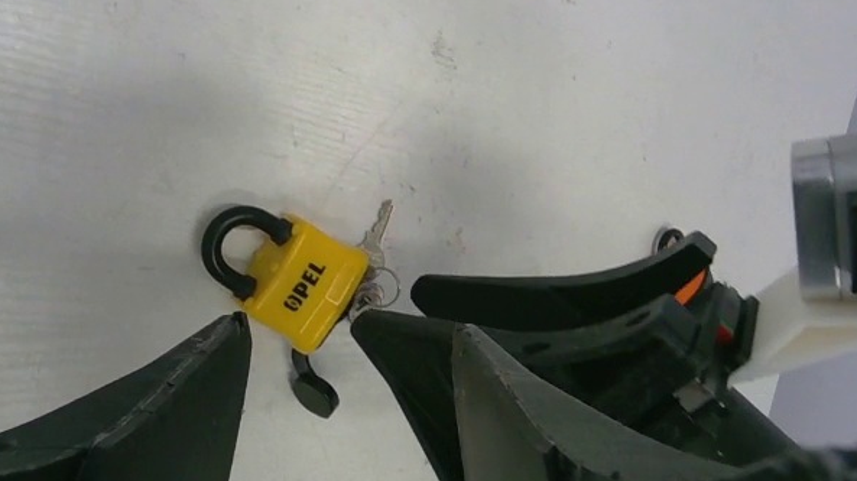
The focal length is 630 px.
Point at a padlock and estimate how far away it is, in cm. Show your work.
Location: (294, 289)
Endpoints: (204, 235), (345, 308)
Apparent span = √((345 - 204)² + (308 - 235)²) = 159 px
Physical span ≈ 6.3 cm
Distance = focal length × physical span / apparent span = 630 × 6.3 / 159 = 25.0 cm
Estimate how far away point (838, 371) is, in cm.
71.5
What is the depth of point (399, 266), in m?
0.32
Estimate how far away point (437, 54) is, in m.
0.30
